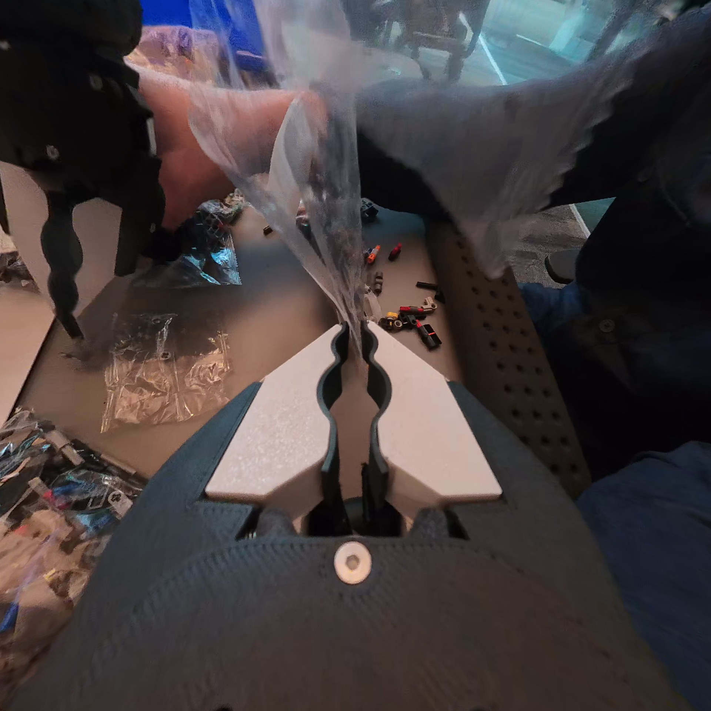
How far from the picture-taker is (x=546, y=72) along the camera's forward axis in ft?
9.682

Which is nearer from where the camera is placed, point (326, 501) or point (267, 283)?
point (326, 501)

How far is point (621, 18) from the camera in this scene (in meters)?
2.936

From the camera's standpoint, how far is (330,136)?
0.109m

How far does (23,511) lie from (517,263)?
182.5 centimetres

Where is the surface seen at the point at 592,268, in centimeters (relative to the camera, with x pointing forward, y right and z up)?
(36.7, 29.1, 10.7)

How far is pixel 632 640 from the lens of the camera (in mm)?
44

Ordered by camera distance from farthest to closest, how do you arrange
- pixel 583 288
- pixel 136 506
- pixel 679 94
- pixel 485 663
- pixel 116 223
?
pixel 583 288 > pixel 679 94 > pixel 116 223 > pixel 136 506 > pixel 485 663

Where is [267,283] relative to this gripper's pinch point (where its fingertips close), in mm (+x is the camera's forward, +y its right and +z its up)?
(128, -83, 52)

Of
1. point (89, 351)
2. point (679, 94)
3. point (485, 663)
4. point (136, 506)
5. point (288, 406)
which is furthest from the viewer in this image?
point (679, 94)

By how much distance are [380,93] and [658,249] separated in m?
0.303

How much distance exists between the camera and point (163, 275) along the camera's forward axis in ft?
0.830

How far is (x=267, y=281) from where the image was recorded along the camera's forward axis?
28.1 cm

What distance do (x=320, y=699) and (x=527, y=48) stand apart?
184.15 inches

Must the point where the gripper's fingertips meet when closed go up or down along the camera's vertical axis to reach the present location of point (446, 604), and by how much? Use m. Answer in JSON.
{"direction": "down", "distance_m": 0.053}

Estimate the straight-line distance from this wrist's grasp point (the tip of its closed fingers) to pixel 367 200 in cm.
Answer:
27.0

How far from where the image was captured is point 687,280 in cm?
27.4

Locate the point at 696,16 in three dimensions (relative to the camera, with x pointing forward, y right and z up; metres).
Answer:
(0.254, 0.289, 0.288)

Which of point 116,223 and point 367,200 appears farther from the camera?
point 367,200

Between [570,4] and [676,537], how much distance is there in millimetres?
5245

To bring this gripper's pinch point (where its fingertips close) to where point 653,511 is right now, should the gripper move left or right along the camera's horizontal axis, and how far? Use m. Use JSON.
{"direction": "right", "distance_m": 0.180}

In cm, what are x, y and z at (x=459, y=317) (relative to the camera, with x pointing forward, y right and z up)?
(29.5, 10.3, 3.8)

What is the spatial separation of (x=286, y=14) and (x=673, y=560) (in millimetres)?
299

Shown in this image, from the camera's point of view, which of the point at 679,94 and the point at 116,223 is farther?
the point at 679,94

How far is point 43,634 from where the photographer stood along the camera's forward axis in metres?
0.133

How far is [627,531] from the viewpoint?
178 mm

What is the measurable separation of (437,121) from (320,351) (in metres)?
0.288
